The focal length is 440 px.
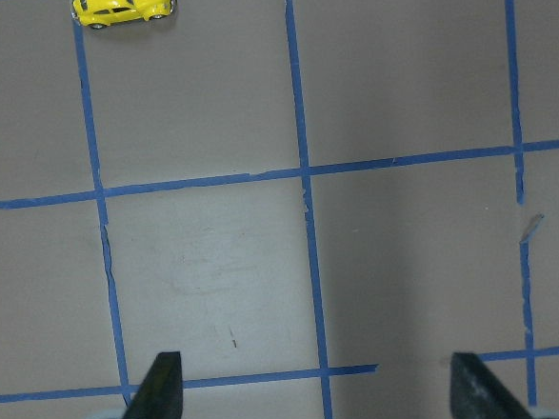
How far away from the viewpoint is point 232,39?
49.8 centimetres

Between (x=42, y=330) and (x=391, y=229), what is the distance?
0.438 m

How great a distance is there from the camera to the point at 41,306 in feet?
1.755

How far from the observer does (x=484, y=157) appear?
1.645 feet

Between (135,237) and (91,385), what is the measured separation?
19.2cm

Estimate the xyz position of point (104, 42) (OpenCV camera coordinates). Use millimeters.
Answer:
(-202, -193, 504)

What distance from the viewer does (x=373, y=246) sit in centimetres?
51.5

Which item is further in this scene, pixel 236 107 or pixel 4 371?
pixel 4 371

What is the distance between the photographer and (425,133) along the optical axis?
50.1 cm

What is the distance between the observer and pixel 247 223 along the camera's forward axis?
20.37 inches

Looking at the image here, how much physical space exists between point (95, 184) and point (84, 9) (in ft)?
0.630

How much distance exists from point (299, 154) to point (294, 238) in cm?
9.8

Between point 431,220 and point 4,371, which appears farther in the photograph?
point 4,371

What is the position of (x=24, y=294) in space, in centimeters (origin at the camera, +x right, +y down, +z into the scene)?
(-30.9, 10.3, 53.4)

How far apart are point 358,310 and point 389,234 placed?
0.097m

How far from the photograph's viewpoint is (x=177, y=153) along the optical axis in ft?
1.681

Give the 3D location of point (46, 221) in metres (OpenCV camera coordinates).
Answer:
(-0.278, 0.014, 0.525)

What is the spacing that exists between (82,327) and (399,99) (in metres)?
0.462

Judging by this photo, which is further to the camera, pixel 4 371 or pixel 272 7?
pixel 4 371

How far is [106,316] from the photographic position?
0.534m

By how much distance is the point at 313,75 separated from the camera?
1.636 ft
